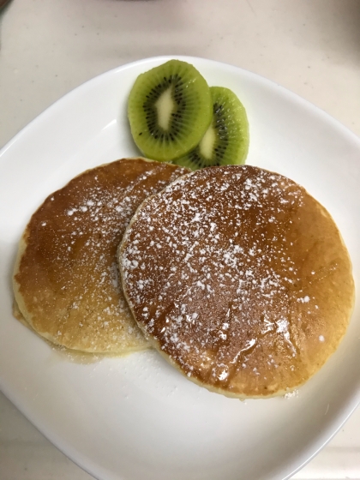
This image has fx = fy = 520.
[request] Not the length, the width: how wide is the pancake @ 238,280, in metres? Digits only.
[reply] 0.104
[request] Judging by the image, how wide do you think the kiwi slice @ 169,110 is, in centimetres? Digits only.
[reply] 4.3
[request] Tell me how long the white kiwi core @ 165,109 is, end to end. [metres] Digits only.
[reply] 0.022
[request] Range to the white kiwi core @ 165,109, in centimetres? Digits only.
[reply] 26.9
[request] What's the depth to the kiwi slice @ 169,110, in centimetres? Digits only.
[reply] 26.7
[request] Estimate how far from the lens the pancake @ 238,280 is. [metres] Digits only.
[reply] 0.227
